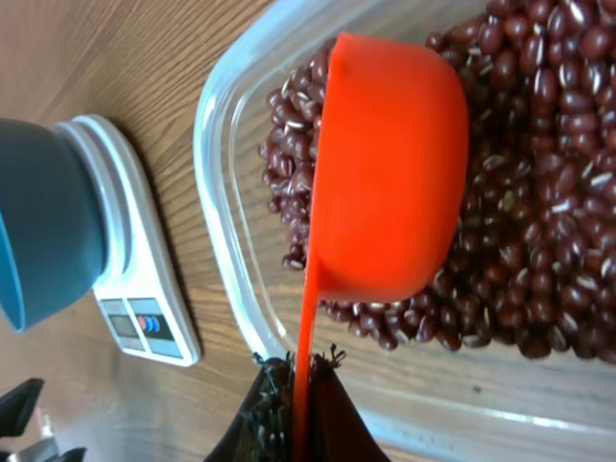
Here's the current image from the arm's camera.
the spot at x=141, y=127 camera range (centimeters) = 31.8
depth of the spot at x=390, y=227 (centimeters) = 8.6
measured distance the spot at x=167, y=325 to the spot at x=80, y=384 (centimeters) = 46.3
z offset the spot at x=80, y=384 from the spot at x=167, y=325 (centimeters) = 34.3
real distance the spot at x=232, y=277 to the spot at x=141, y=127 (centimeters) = 22.3
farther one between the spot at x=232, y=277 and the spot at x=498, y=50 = spot at x=232, y=277
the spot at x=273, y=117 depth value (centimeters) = 13.8
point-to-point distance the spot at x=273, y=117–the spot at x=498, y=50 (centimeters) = 6.9
